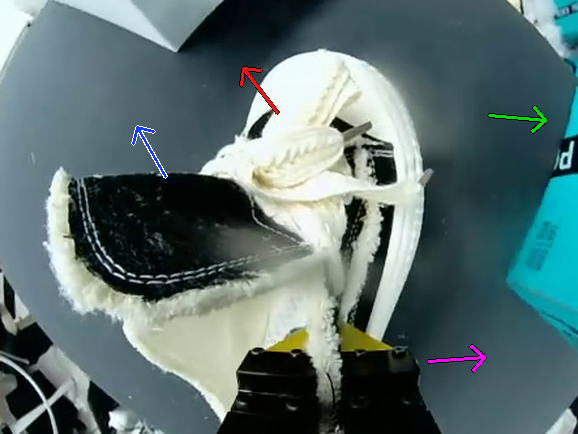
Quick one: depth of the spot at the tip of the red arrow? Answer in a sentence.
That's 20 cm.
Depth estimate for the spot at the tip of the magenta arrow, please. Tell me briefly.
Approximately 21 cm.
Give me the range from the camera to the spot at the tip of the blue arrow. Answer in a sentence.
That's 21 cm.
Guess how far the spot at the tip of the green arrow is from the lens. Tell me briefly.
Close to 18 cm.
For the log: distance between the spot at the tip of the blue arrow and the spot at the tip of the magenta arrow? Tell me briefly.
approx 41 cm
